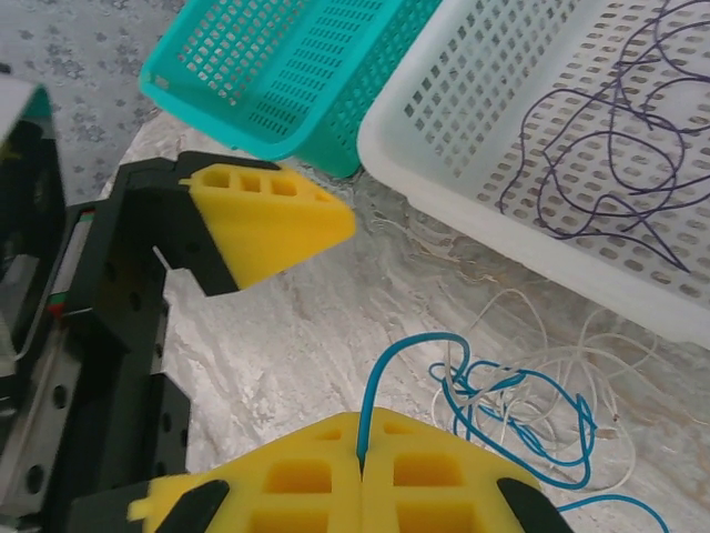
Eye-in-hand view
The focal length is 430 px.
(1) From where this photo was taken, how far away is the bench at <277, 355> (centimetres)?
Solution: 37.1 centimetres
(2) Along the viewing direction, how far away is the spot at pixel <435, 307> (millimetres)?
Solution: 322 millimetres
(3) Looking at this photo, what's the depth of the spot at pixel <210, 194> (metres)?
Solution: 0.155 metres
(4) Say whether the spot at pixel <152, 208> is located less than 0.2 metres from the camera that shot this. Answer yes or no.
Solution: yes
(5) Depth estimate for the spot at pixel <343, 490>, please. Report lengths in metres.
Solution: 0.061 metres
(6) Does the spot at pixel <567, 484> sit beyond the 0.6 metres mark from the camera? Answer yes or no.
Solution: no
